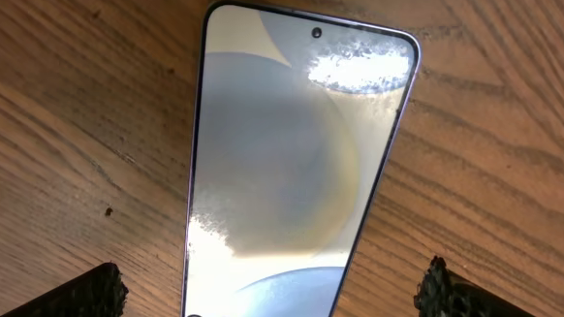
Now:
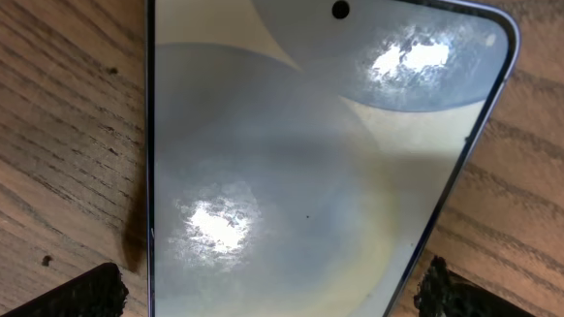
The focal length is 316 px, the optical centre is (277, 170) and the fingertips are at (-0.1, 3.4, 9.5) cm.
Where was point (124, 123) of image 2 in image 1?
[175, 107]
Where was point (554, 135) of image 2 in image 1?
[455, 111]
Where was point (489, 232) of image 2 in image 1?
[423, 180]
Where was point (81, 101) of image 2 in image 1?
[147, 92]
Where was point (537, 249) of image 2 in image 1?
[456, 193]
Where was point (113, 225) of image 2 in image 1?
[161, 182]
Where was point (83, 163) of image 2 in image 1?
[144, 135]
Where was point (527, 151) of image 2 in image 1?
[440, 122]
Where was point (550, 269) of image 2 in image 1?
[467, 207]
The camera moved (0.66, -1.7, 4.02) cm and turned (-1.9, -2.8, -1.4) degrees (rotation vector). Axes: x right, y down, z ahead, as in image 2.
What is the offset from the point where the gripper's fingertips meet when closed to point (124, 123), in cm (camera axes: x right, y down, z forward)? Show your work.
Match in image 1: (175, 107)
Lens distortion: small
Corrected for the turn = (175, 107) rotated by (1.9, 2.8, 1.4) degrees = (193, 95)
Shift in x = 193 - 124 = 69 px
Pixels from centre = 193 - 277 = -84 px
Depth = (focal length × move right - pixels from centre × move ahead) / shift = (316 × 0.66 - (-84) × 4.02) / 69 = (208.56 - (-337.68)) / 69 = 546.24 / 69 = 7.9 cm
Right of the camera = (x - centre x) × depth / focal length = (124 - 277) × 7.9 / 316 = -3.8 cm
Down from the camera = (y - centre y) × depth / focal length = (123 - 170) × 7.9 / 316 = -1.2 cm
Offset = (right, down, depth) - fingertips = (-3.8, -1.2, 7.9) - (-0.1, 3.4, 9.5) = (-3.7, -4.6, -1.6) cm
Would the fingertips close on that exact spot? no
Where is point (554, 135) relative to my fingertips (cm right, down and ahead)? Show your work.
Match in image 1: (455, 111)
Lens distortion: small
Corrected for the turn = (455, 111) rotated by (1.9, 2.8, 1.4) degrees = (479, 103)
Shift in x = 479 - 554 = -75 px
Pixels from centre = 479 - 277 = 202 px
Depth = (focal length × move right - pixels from centre × move ahead) / shift = (316 × 0.66 - 202 × 4.02) / (-75) = (208.56 - 812.04) / (-75) = -603.48 / (-75) = 8.0 cm
Right of the camera ≈ 7.2 cm
Down from the camera ≈ -0.9 cm
Offset = (right, down, depth) - fingertips = (7.2, -0.9, 8.0) - (-0.1, 3.4, 9.5) = (7.3, -4.3, -1.5) cm
Would the fingertips close on that exact spot? no
